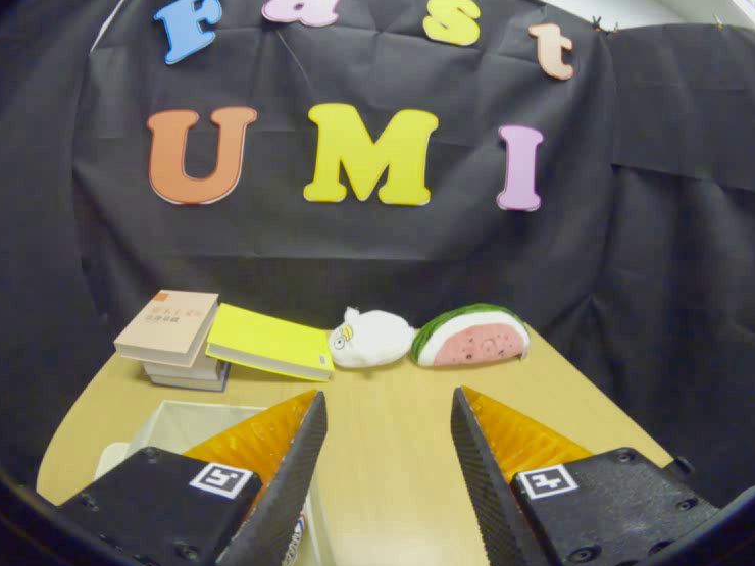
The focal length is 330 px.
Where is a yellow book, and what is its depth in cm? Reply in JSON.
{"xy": [269, 341], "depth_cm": 60.5}
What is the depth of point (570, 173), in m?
0.919
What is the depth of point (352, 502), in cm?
32.8
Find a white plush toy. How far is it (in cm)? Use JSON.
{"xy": [372, 337], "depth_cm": 66.0}
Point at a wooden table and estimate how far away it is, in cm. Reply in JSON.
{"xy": [385, 477], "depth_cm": 38.2}
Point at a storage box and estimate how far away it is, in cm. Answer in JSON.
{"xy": [182, 421], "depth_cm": 30.8}
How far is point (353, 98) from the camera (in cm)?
72.9
